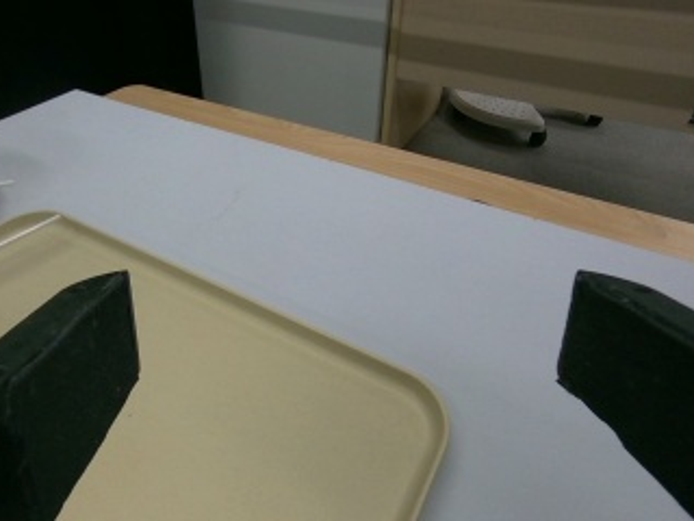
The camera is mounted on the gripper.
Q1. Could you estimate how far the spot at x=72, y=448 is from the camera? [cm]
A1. 6.6 centimetres

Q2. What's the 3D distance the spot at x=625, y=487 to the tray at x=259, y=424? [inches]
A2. 7.2 inches

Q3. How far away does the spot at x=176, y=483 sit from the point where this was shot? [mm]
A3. 223 millimetres

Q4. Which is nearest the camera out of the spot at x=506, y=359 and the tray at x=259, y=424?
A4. the tray at x=259, y=424

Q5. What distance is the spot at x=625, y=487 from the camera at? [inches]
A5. 9.4 inches

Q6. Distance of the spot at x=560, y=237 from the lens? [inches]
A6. 15.5 inches

